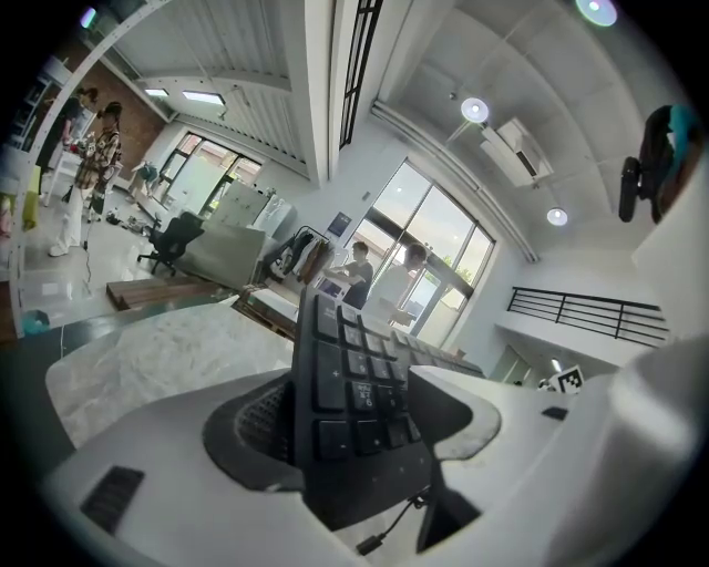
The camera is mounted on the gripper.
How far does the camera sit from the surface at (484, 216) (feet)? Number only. 13.2
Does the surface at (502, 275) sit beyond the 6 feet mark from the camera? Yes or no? yes
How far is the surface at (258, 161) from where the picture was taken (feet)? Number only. 9.6
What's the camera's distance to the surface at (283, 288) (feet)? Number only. 9.5
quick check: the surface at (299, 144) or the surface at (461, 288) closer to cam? surface at (299, 144)
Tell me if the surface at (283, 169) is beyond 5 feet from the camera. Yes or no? yes
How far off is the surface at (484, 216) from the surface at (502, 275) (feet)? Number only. 6.0
